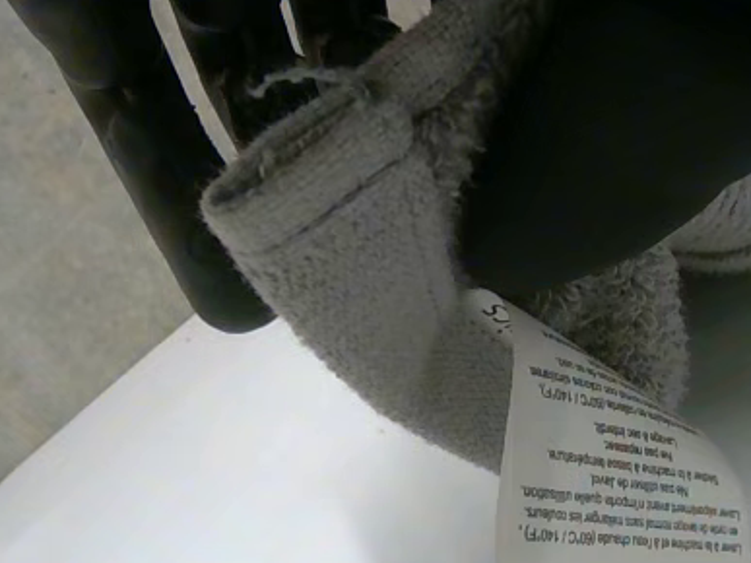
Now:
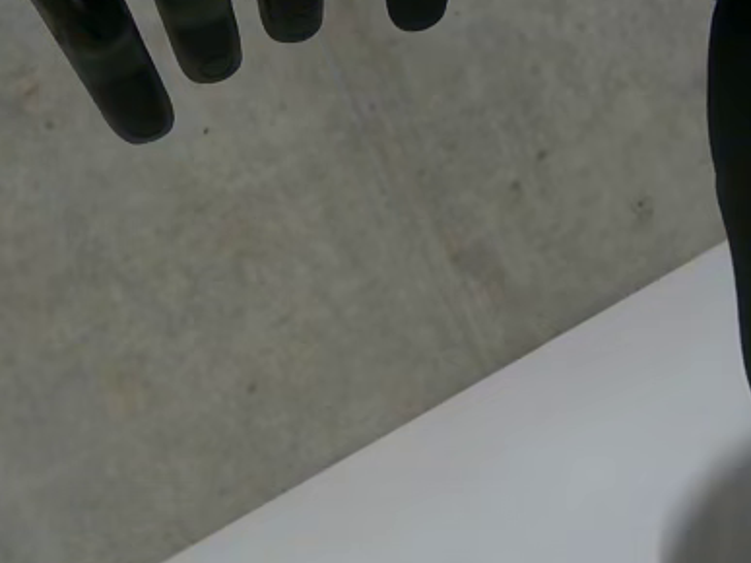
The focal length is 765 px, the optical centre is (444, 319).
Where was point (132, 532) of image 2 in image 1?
[118, 322]
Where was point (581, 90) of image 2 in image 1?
out of view
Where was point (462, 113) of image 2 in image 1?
out of view
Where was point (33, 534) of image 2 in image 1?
[14, 342]
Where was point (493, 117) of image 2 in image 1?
out of view
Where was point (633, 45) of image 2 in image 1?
out of view
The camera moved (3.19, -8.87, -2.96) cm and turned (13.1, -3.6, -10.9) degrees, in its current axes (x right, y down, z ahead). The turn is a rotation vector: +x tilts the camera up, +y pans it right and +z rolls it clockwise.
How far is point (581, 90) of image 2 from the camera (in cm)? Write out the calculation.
Same point in image 1: out of view, so can't triangulate
Estimated depth ~ 73.7 cm
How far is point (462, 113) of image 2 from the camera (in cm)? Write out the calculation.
Same point in image 1: out of view, so can't triangulate
Estimated depth ~ 70.8 cm
